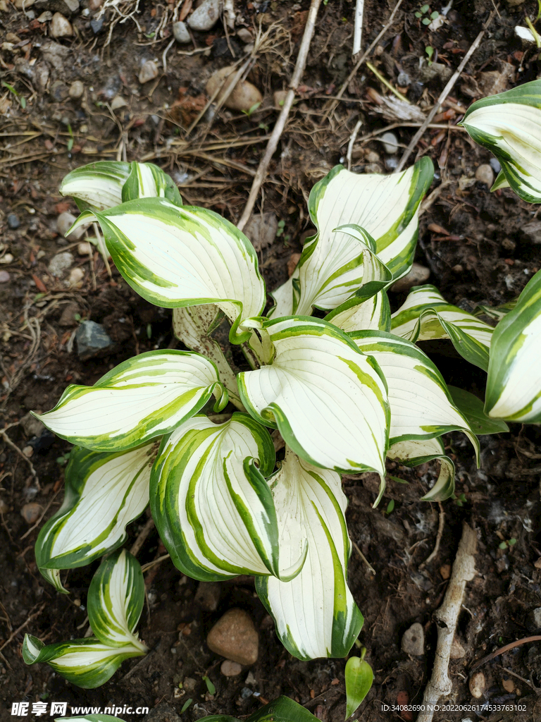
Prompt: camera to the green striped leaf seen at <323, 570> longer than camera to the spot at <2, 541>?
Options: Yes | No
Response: No

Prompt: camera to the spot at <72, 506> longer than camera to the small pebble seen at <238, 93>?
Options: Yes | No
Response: No

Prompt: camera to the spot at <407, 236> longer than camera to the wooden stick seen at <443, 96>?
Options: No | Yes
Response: No

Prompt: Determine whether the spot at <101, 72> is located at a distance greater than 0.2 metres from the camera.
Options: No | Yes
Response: Yes

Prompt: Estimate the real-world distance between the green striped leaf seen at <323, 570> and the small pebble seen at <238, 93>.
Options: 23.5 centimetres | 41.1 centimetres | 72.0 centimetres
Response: 41.1 centimetres

